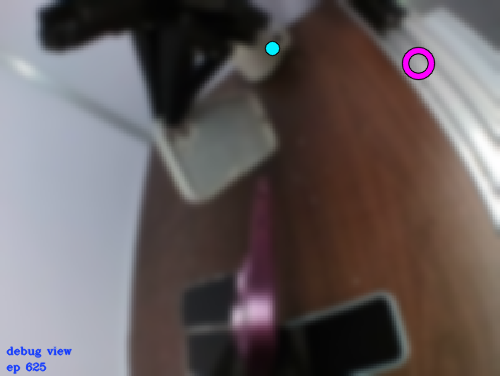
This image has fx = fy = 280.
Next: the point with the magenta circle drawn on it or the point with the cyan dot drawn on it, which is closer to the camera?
The nearer to the camera, of the point with the magenta circle drawn on it and the point with the cyan dot drawn on it, is the point with the magenta circle drawn on it.
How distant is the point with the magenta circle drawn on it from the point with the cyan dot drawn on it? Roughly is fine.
The segment joining the point with the cyan dot drawn on it and the point with the magenta circle drawn on it has a length of 31 cm.
